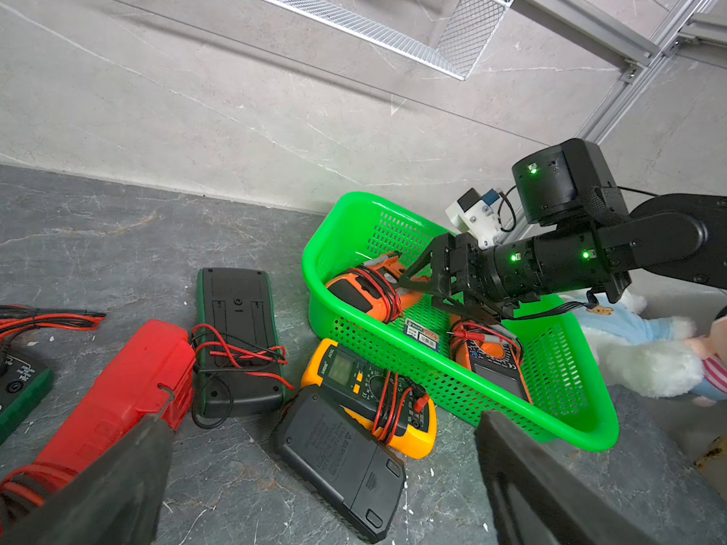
The forward distance from the fingertips along the gripper's pointing direction to the multimeter at <351, 378> is 18.8 centimeters.
Compared with the jaws, the green basket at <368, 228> is off to the right.
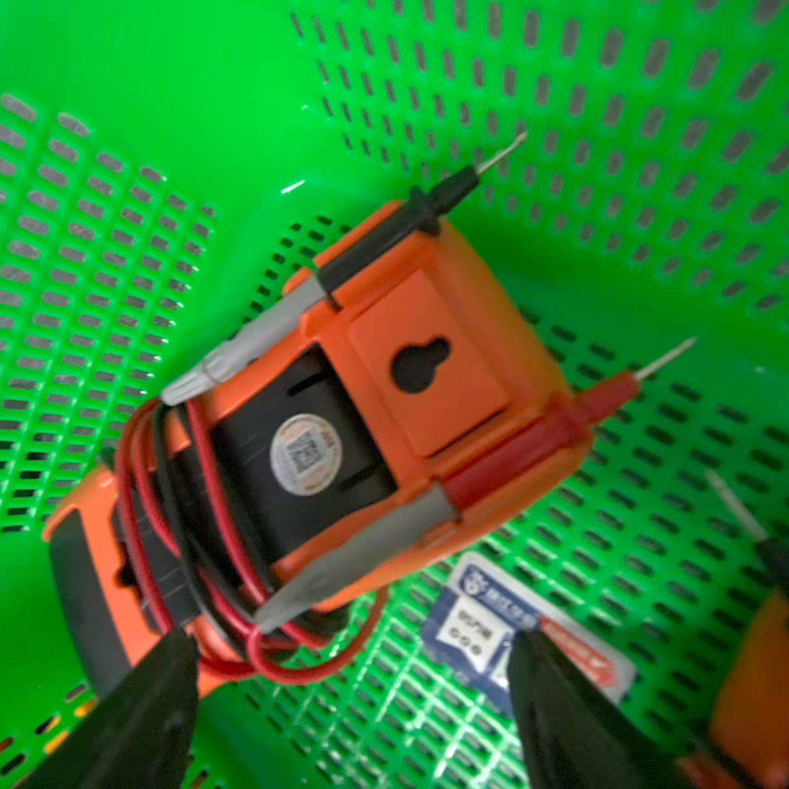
The forward distance from the fingertips along the gripper's pointing direction to the label at <308, 453> is 2.9 centimeters.
Compared with the jaws, the label at <308, 453> is off to the left.
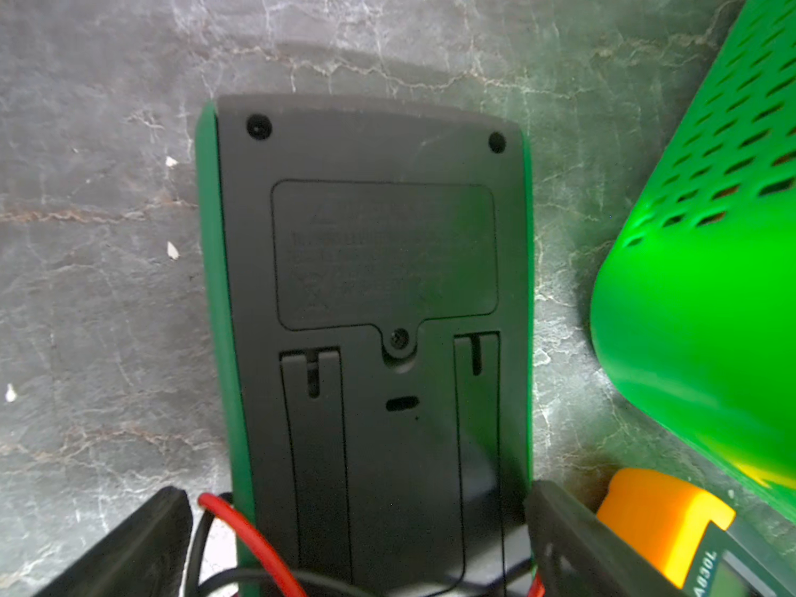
The forward distance from the fingertips along the gripper's pointing direction to the basket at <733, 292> is 0.6 centimeters.
Compared with the jaws, the basket is off to the right.
